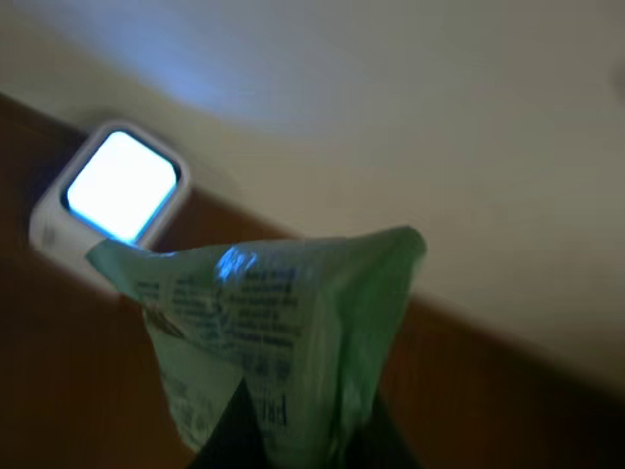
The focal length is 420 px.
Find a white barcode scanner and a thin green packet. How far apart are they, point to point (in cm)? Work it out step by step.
White barcode scanner: pixel (115, 196), depth ~ 35.6 cm
Thin green packet: pixel (274, 313), depth ~ 7.4 cm
Difference across the image ~ 15.9 cm
Depth difference = 35.6 - 7.4 = 28.2 cm
Total distance = sqrt(difference across the image**2 + depth difference**2) = sqrt(15.9**2 + 28.2**2) = 32.4 cm
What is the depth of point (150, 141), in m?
0.37
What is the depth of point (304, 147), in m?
0.39
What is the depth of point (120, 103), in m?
0.39
